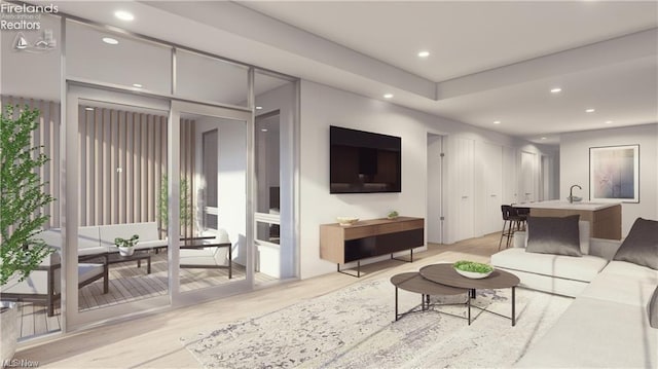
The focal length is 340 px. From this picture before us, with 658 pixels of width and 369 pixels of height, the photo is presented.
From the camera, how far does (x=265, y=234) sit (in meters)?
4.52

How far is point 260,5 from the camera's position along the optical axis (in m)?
3.13

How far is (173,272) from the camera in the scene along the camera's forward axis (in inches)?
133

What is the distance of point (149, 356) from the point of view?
2.42m

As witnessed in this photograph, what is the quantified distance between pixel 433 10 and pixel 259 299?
11.1ft

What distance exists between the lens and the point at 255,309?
3316 millimetres

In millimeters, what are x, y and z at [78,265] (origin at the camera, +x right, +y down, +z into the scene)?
(-2147, 697, 2914)

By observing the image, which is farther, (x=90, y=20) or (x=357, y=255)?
(x=357, y=255)

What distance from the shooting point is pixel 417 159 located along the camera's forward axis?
6.15 meters

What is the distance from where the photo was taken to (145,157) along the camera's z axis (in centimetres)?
492

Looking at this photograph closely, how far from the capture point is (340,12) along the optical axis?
3262 mm

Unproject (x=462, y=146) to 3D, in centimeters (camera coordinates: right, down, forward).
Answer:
(287, -82, 733)

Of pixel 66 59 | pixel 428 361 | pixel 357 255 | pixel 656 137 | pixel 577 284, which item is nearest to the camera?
pixel 428 361

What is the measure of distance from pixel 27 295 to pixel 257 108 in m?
2.98

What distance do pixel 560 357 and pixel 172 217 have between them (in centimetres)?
323

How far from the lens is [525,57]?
4.35 metres

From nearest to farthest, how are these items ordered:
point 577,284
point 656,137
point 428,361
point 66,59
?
point 428,361 → point 66,59 → point 577,284 → point 656,137

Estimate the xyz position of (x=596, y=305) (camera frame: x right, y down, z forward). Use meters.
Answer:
(1.82, 0.83, 2.31)

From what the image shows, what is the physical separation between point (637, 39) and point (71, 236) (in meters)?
5.86

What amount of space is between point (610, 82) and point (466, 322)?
153 inches

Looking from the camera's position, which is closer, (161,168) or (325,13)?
(325,13)

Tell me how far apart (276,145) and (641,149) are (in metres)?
8.29

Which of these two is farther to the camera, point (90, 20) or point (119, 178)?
point (119, 178)
